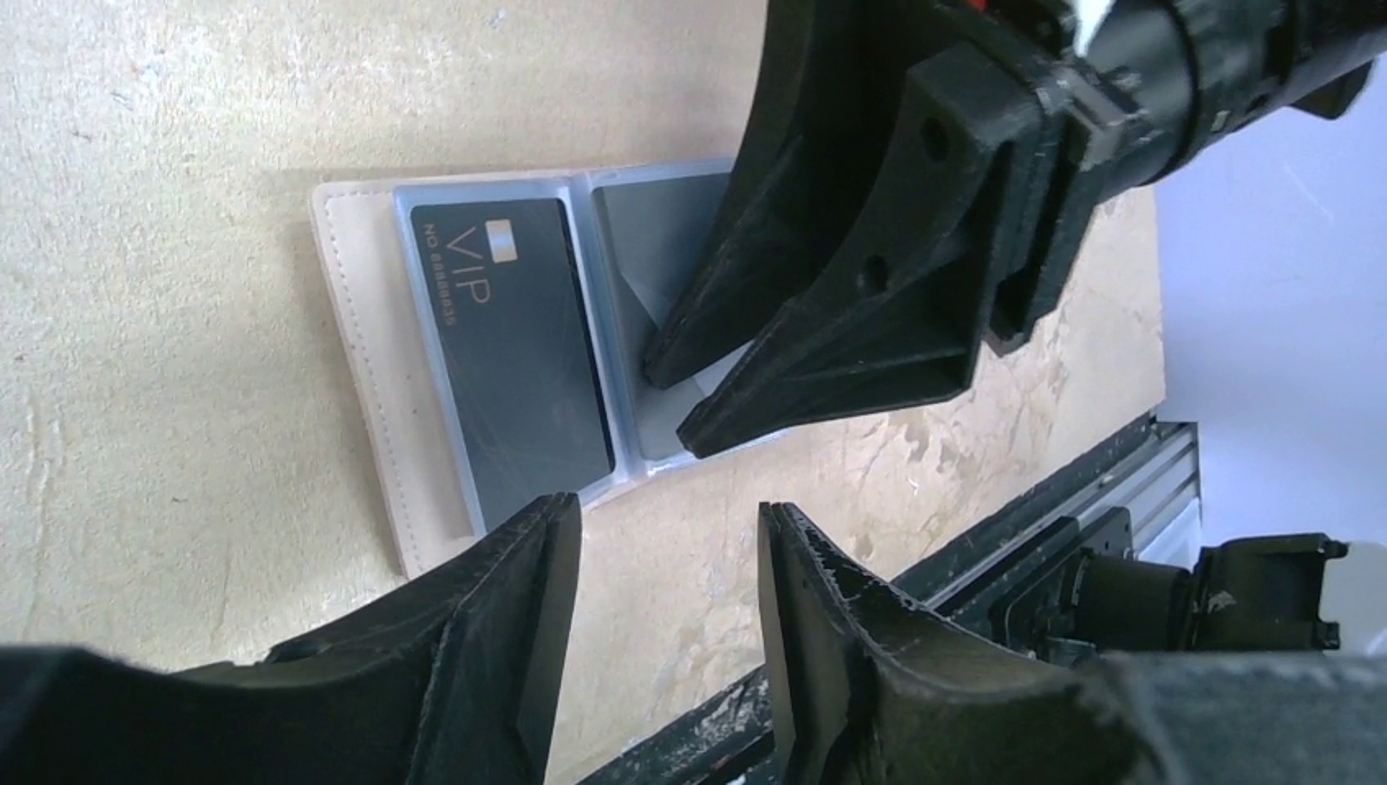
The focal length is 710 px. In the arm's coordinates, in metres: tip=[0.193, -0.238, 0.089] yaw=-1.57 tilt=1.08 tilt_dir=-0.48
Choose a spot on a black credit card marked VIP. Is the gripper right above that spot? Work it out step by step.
Black credit card marked VIP: at (493, 244)
Going straight down, the gripper lands at: (499, 489)
Offset right in the picture ≈ -0.013 m
Offset up in the picture ≈ 0.067 m
Picture right, in the arm's axes = (cos(yaw), sin(yaw)) = (cos(-1.57), sin(-1.57)) = (0.001, -1.000)
Picture up, in the arm's axes = (-sin(yaw), cos(yaw)) = (1.000, 0.001)
Move = offset right × picture right + offset up × picture up = -0.013 × (0.001, -1.000) + 0.067 × (1.000, 0.001) = (0.067, 0.013) m
Goal = tip + move = (0.193, -0.238) + (0.067, 0.013) = (0.260, -0.225) m
Length of the move = √(0.067² + 0.013²) = 0.068 m
Lined up (within 0.02 m)? 0.068 ≥ 0.02, so no
